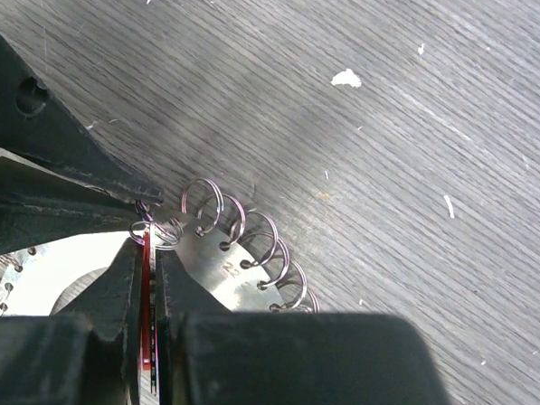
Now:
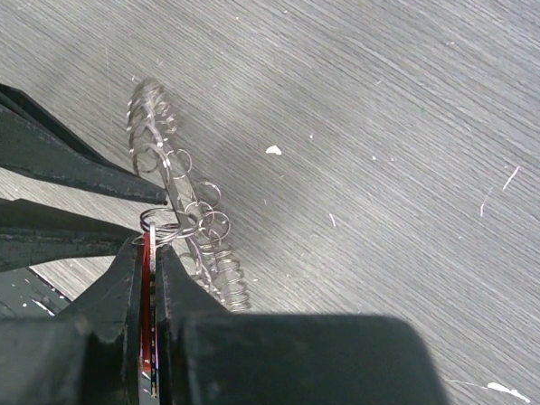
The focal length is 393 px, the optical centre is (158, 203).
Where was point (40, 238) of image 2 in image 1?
moved
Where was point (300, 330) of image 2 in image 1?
on the gripper
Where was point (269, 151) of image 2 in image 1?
[338, 81]
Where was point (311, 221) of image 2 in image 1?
[410, 209]
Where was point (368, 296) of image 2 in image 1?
[503, 339]
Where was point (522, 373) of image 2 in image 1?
out of view
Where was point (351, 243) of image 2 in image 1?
[480, 248]
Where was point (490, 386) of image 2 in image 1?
out of view
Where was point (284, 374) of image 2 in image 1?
on the gripper
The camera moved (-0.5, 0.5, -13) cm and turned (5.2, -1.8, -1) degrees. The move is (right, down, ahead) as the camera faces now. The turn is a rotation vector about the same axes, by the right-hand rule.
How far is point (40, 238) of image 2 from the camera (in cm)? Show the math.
Same point in image 1: it moved, so can't triangulate
Depth ≈ 12.6 cm
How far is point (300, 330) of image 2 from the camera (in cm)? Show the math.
Same point in image 1: it moves with the camera, so can't triangulate
Depth ≈ 3.4 cm
